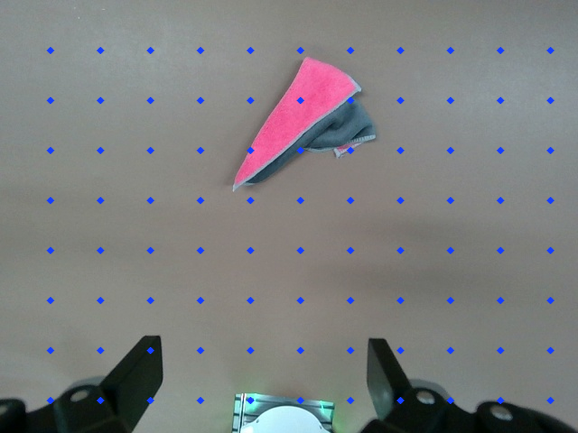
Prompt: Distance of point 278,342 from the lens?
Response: 0.646 m.

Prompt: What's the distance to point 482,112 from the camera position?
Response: 0.535 m.

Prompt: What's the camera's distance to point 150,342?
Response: 0.139 m.

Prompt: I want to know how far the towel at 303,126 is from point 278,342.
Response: 0.390 m.

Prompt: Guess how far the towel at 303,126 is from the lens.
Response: 0.519 m.

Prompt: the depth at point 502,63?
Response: 0.516 m.

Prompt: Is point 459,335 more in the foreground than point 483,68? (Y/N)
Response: N.

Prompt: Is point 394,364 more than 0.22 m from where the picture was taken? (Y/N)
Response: N.

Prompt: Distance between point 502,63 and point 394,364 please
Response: 0.558 m.

